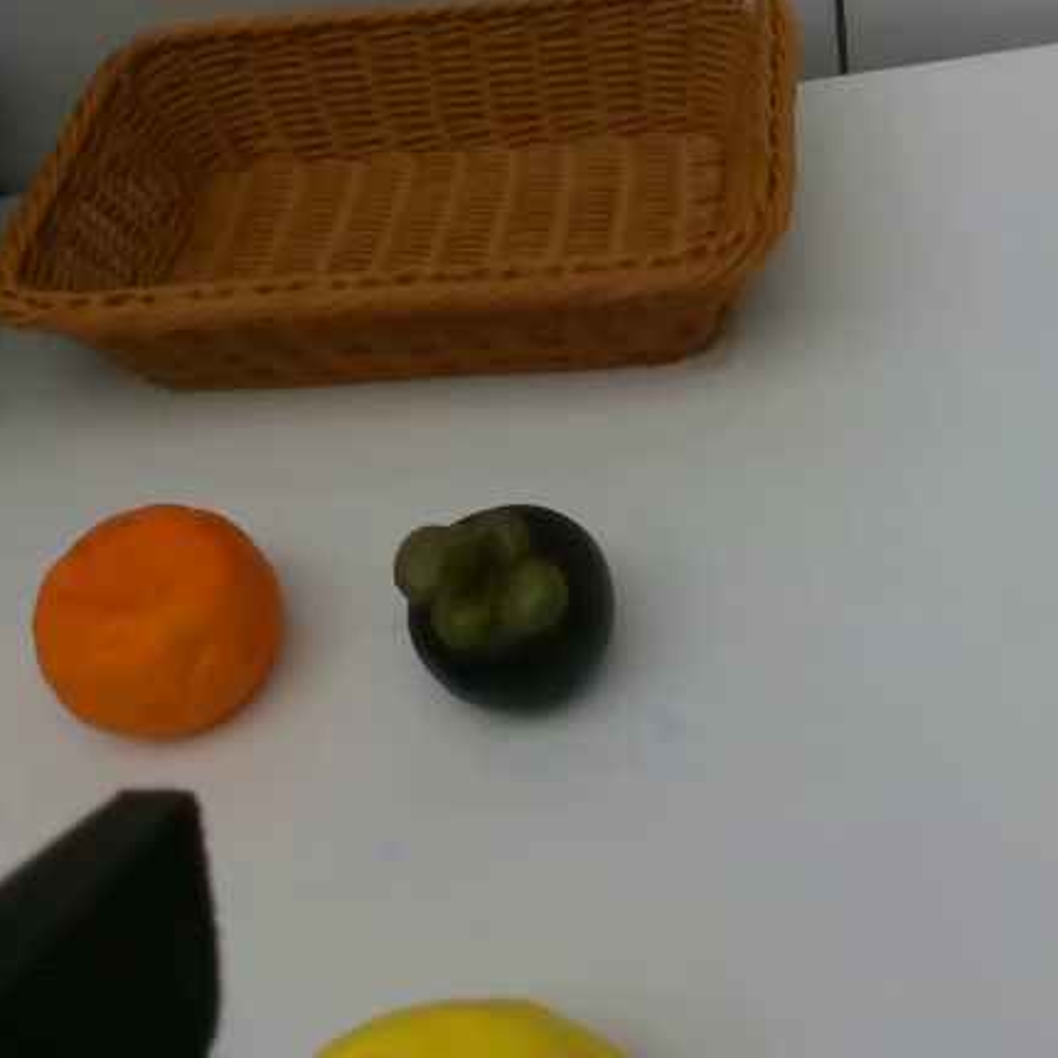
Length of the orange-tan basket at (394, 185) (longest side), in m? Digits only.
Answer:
0.29
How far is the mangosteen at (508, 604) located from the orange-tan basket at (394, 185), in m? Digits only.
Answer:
0.31
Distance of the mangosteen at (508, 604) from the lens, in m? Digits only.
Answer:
0.42
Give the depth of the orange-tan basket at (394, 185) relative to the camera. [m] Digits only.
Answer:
0.67
